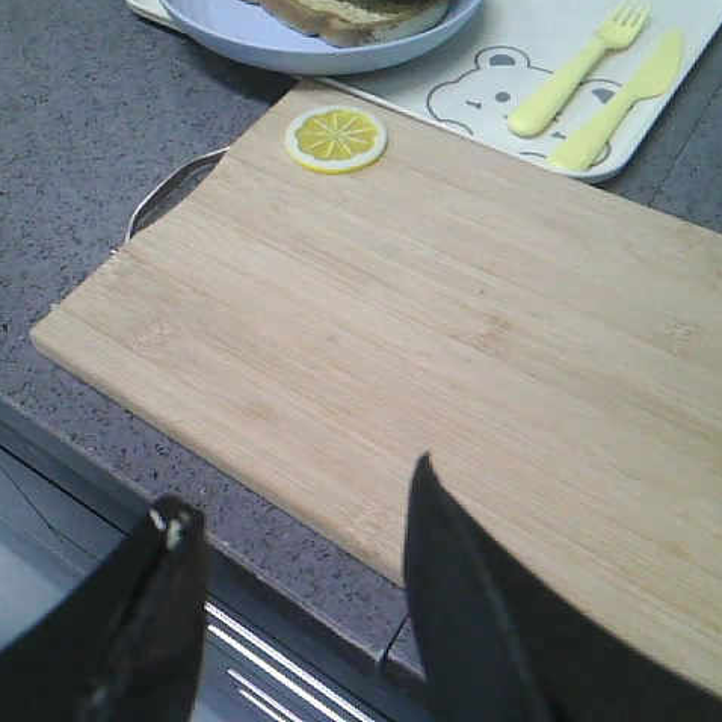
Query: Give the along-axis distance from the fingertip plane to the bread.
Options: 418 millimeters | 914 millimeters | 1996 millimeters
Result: 418 millimeters
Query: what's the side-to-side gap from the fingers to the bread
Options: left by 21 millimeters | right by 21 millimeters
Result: right by 21 millimeters
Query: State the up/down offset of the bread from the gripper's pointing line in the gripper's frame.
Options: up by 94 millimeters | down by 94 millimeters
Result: up by 94 millimeters
